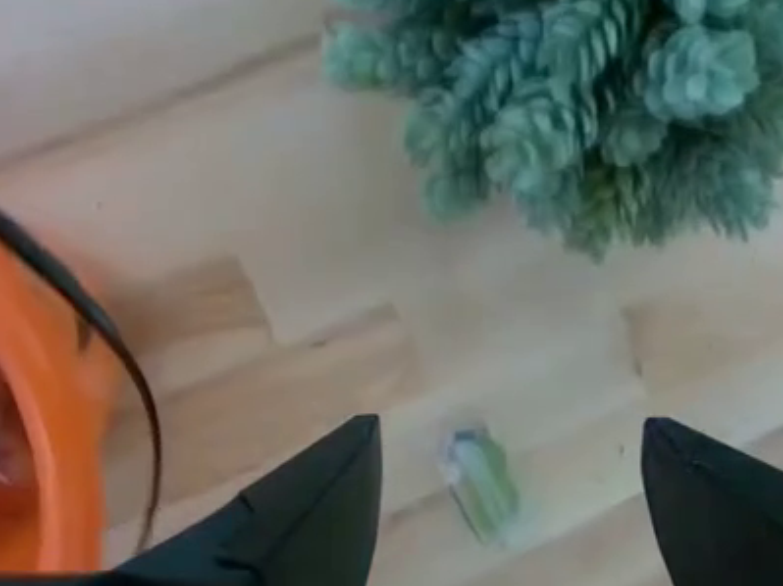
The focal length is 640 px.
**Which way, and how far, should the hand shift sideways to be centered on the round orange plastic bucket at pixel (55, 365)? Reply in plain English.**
Taken left-right from the claw, the round orange plastic bucket at pixel (55, 365) is located 0.085 m left.

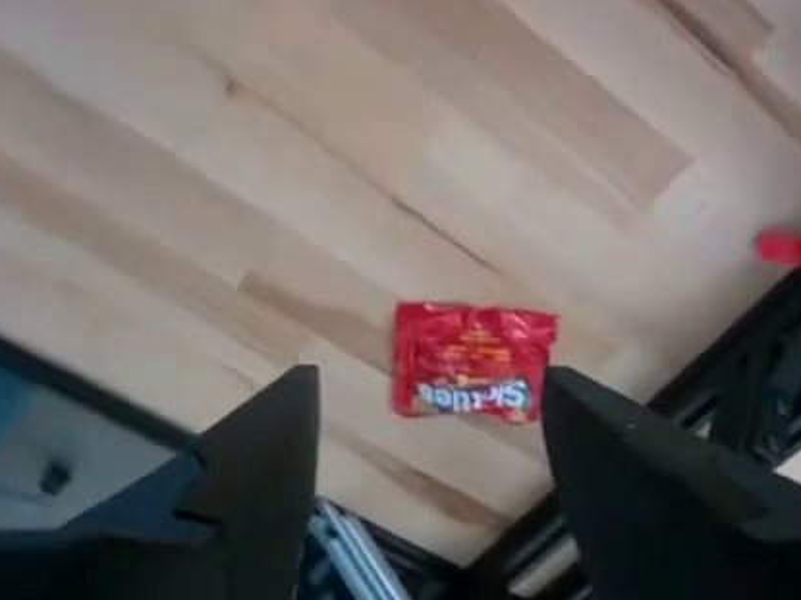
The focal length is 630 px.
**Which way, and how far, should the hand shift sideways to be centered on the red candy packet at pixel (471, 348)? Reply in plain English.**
Taken left-right from the claw, the red candy packet at pixel (471, 348) is located 0.032 m right.

